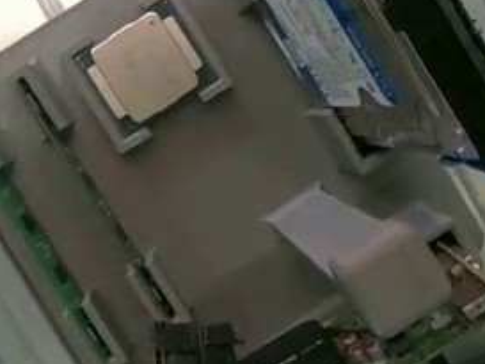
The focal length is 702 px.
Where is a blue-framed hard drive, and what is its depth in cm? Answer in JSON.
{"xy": [345, 32], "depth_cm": 24.8}
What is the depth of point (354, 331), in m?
0.315
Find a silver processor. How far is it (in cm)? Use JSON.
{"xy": [146, 66], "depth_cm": 33.7}
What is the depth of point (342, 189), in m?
0.357
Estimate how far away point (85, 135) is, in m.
0.351
